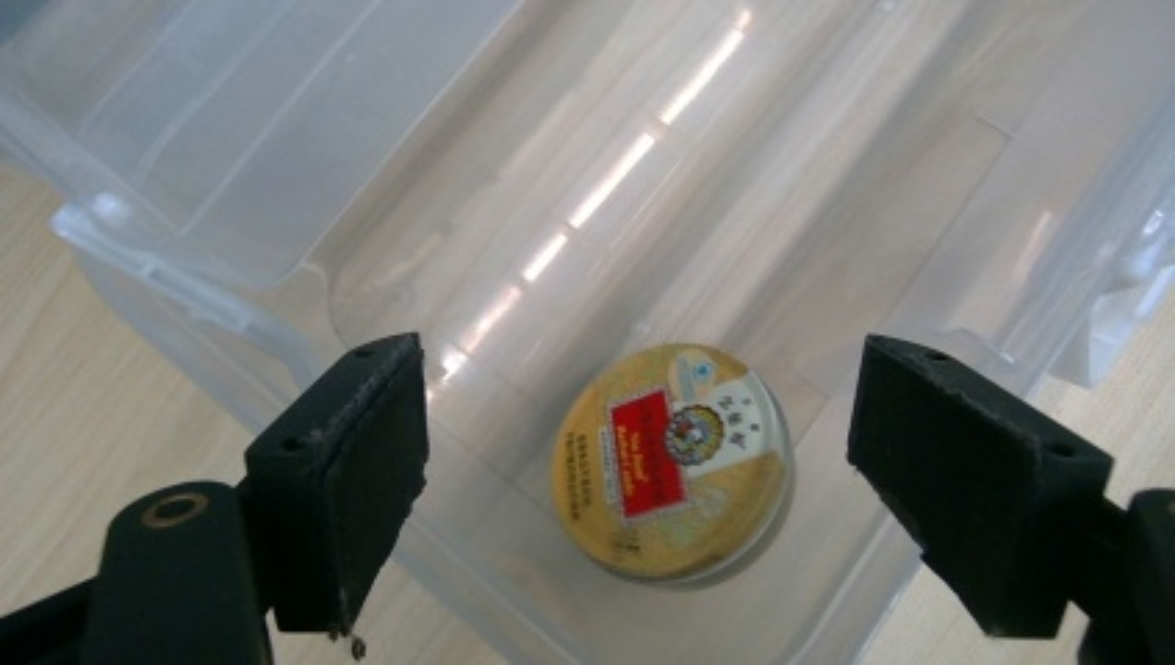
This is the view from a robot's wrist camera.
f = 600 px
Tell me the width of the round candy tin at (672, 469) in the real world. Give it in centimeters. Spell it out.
Seven centimetres.

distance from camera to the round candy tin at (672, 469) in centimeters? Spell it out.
Seventeen centimetres.

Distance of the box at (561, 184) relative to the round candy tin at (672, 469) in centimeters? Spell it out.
Twelve centimetres.

